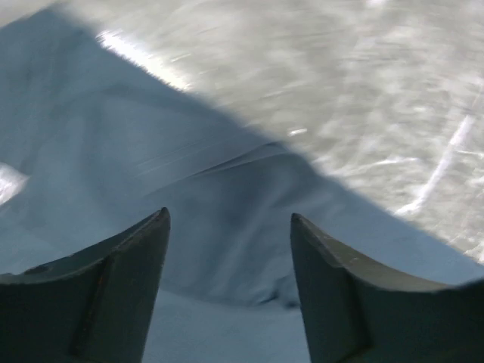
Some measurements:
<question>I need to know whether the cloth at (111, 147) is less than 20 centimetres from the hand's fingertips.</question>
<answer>Yes.</answer>
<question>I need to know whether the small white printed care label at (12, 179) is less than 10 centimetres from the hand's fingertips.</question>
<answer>No.</answer>
